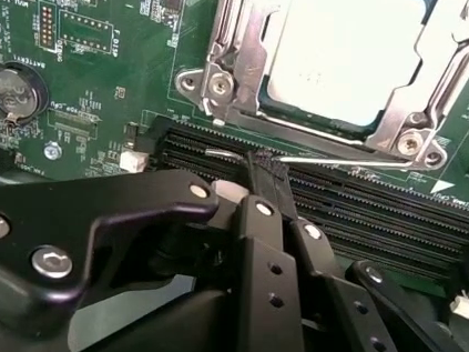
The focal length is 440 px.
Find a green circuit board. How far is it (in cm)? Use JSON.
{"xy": [108, 18], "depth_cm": 15.3}
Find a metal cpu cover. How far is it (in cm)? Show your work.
Pixel: (257, 34)
Edge pixels: (216, 14), (466, 80)
Size in the image = sqrt((466 - 216)^2 + (80 - 14)^2) = 259 px
Physical size: about 8.3 cm
Depth = focal length * physical size / size in the image = 440 * 8.3 / 259 = 14.1 cm
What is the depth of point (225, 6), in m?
0.138
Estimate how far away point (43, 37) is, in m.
0.161
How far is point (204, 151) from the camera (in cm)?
17.3
